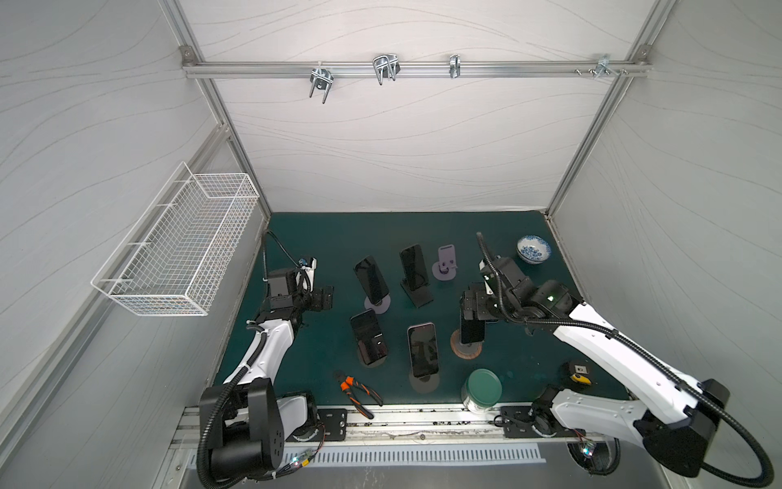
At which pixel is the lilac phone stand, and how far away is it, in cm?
(445, 269), 100.7 cm
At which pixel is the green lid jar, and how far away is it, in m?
(482, 387), 0.714 m
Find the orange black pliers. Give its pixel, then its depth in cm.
(348, 383), 81.0 cm
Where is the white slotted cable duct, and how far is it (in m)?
(486, 453), 0.721 m
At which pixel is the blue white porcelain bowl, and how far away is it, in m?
(531, 249), 1.110 m
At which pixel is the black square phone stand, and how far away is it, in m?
(420, 294), 0.993 m
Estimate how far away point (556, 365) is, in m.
0.863
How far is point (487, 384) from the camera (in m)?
0.718
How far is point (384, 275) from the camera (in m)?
0.925
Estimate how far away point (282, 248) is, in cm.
76.2
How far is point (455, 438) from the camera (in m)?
0.739
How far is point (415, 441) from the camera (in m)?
0.735
